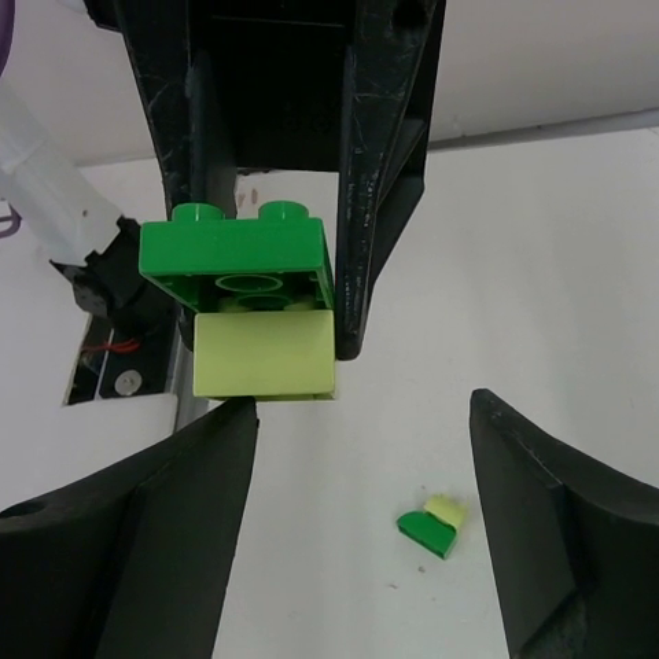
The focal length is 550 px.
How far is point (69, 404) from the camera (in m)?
0.591
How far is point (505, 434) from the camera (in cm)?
10.9
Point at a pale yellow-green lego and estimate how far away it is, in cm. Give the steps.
Position in the image: (271, 356)
Edge pixels: (194, 354), (334, 354)
Apparent size = 334 − 194 = 140 px
Real size ≈ 3.2 cm
Distance = focal length × real size ÷ apparent size = 550 × 3.2 ÷ 140 = 12.6 cm
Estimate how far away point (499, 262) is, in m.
0.630
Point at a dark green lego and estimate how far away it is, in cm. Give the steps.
Position in the image: (216, 261)
Edge pixels: (140, 259), (327, 256)
Apparent size = √((327 − 140)² + (259 − 256)²) = 187 px
Real size ≈ 3.3 cm
Distance = focal length × real size ÷ apparent size = 550 × 3.3 ÷ 187 = 9.7 cm
